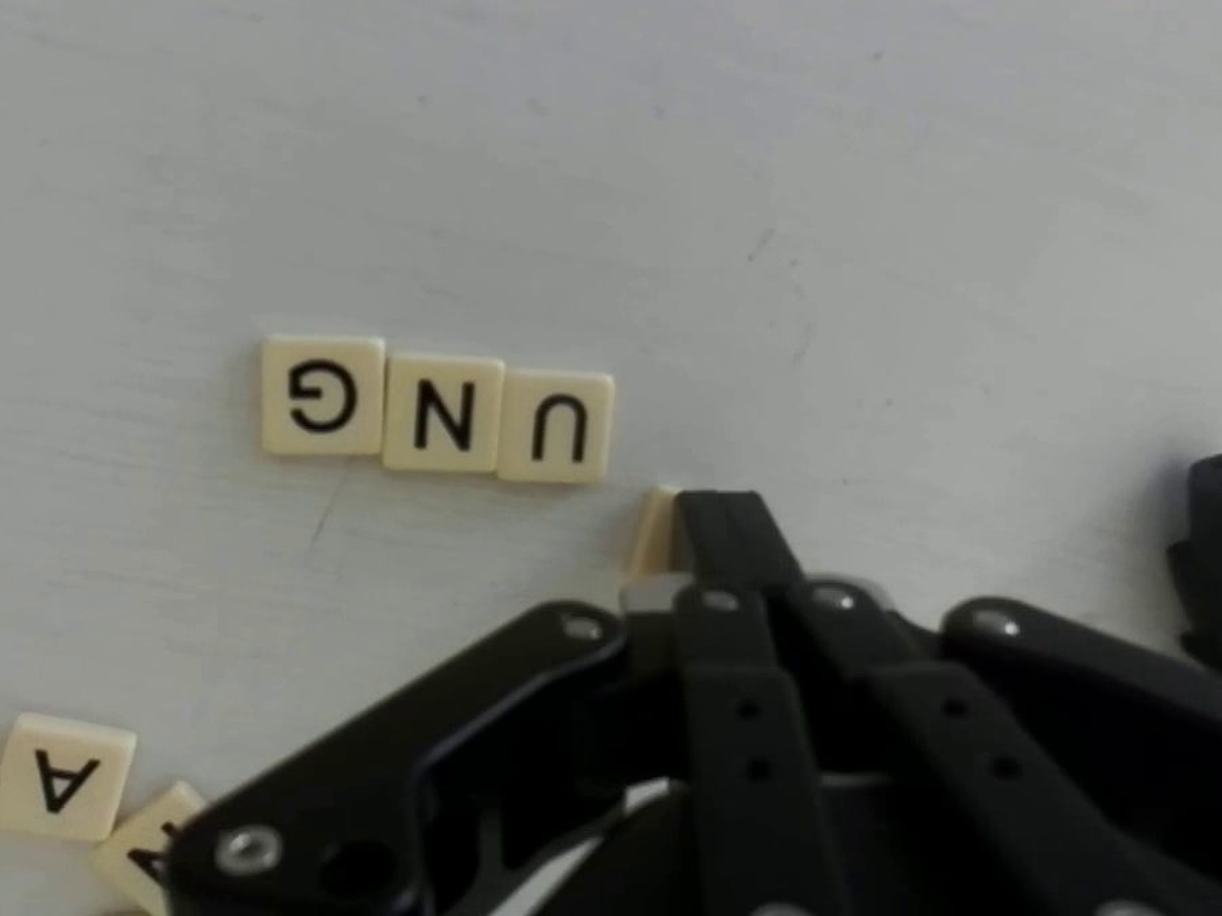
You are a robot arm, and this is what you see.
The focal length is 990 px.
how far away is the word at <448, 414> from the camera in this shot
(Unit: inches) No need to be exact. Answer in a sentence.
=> Along the camera's viewing axis, the word at <448, 414> is 6 inches out.
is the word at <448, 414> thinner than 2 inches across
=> Yes.
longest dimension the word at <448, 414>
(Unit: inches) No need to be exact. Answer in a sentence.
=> In the real world, the longest dimension of the word at <448, 414> is about 2 inches.
